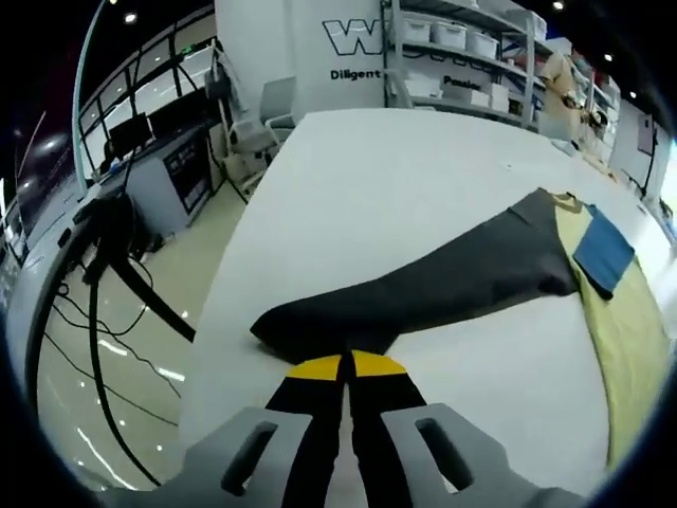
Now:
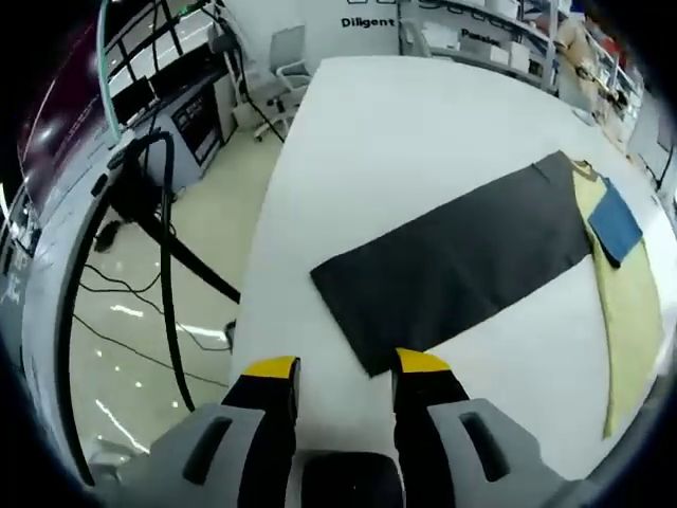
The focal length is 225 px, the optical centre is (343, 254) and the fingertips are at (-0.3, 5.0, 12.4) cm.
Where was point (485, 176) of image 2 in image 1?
[455, 226]
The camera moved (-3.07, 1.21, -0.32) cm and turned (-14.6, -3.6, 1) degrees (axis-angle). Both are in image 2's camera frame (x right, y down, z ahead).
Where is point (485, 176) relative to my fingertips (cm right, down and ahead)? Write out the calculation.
In image 1: (455, 226)
Lens distortion: too large to triangulate
Depth ~ 19.4 cm
Right of the camera ~ 15.0 cm
Down from the camera ~ -8.3 cm
Offset = (right, down, depth) - fingertips = (15.0, -8.3, 19.4) - (-0.3, 5.0, 12.4) = (15.3, -13.3, 7.0) cm
Between the fingers? no
